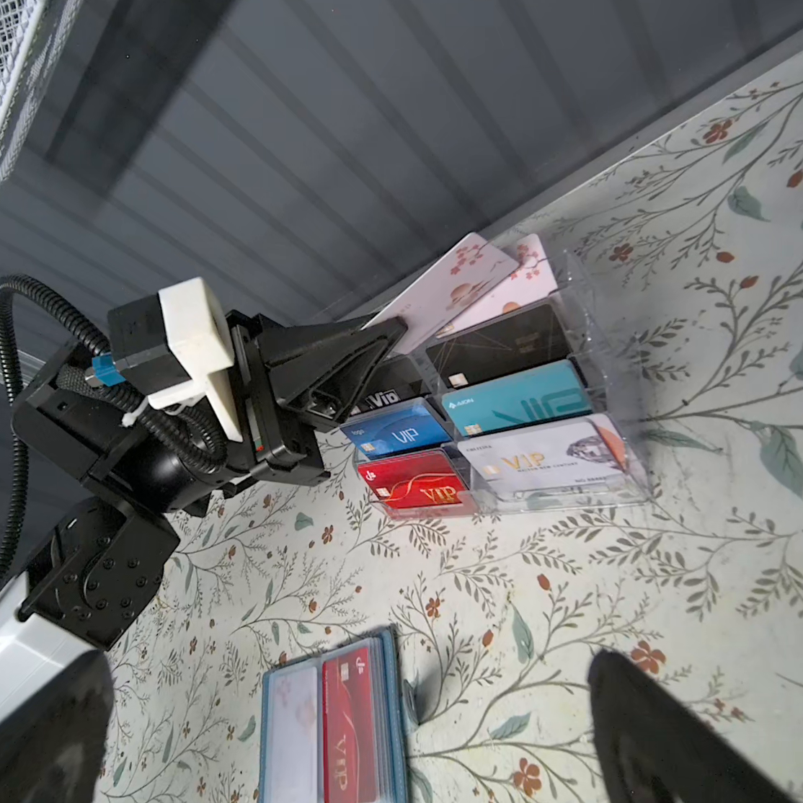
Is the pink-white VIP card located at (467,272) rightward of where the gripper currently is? Yes
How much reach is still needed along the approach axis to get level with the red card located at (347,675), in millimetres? 177 mm
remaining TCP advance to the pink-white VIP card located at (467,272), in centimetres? 19.2 cm
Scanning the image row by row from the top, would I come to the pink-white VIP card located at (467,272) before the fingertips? Yes
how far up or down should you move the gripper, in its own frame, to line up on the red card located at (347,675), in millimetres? Down 247 mm
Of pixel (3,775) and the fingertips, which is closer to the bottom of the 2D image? Pixel (3,775)
